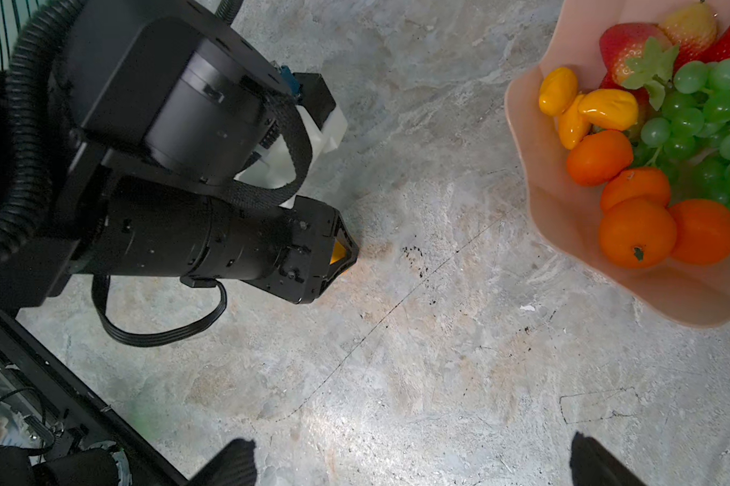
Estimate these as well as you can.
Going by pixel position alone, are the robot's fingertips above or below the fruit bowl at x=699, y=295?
Below.
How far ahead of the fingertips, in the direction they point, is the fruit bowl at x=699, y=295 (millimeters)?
About 125 millimeters.
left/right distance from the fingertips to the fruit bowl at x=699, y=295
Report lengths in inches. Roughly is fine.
7 inches to the right.
